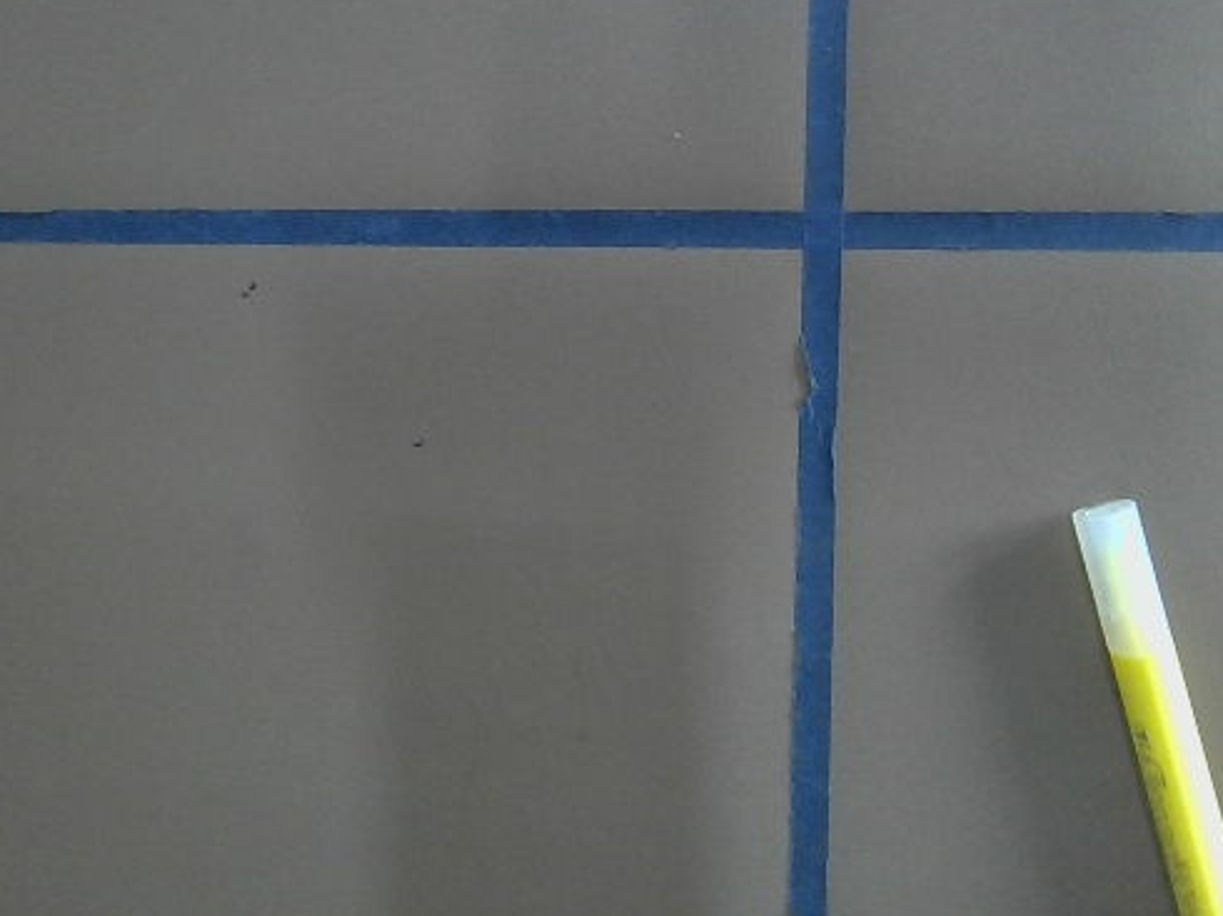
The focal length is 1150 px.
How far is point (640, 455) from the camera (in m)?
0.31
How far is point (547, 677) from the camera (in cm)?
31.8
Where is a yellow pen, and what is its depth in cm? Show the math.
Pixel: (1116, 557)
Endpoints: (1130, 726), (1190, 709)
Size in the image = sqrt((1190 - 1130)^2 + (726 - 709)^2) = 62 px
Actual size: about 1.5 cm
Distance from the camera = focal length * actual size / size in the image = 1150 * 1.5 / 62 = 27.8 cm
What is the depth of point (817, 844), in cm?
30.9
